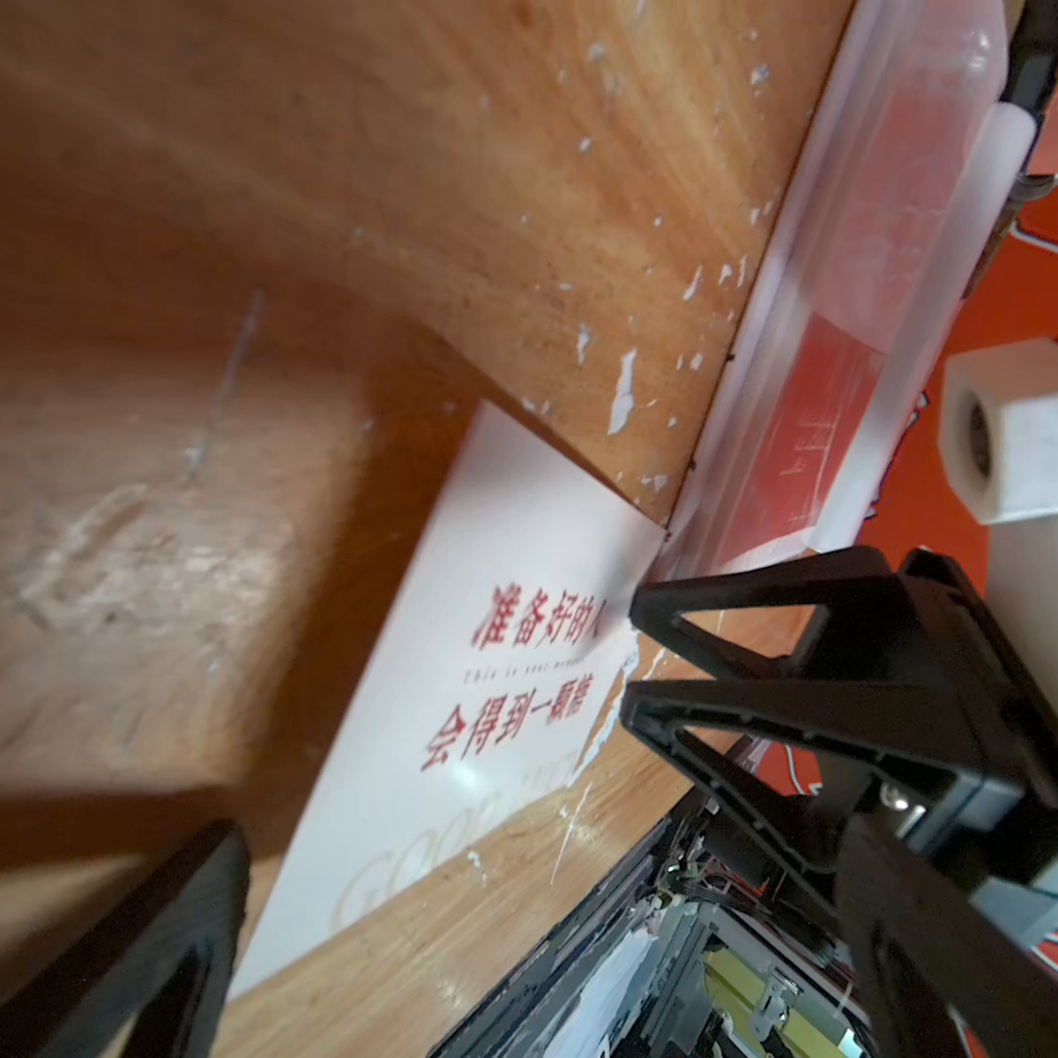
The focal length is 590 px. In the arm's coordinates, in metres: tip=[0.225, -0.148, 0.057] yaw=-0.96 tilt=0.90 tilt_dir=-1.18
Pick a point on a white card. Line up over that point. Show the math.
White card: pixel (506, 644)
Spot straight below the gripper: (383, 709)
Error right in the picture ≈ 0.034 m
Error up in the picture ≈ -0.011 m (measured in the arm's xy plane; from this camera angle, the point appears above the landing spot)
Picture right, in the arm's axes = (cos(yaw), sin(yaw)) = (cos(-0.96), sin(-0.96)) = (0.574, -0.819)
Picture up, in the arm's axes = (-sin(yaw), cos(yaw)) = (0.819, 0.574)
Move = error right · picture right + error up · picture up = 0.034 · (0.574, -0.819) + (-0.011) · (0.819, 0.574) = (0.011, -0.034) m
Goal = tip + move = (0.225, -0.148) + (0.011, -0.034) = (0.236, -0.182) m
Distance to move = √(0.011² + (-0.034)²) = 0.036 m
Lined up already (within 0.02 m)? 0.036 ≥ 0.02, so no
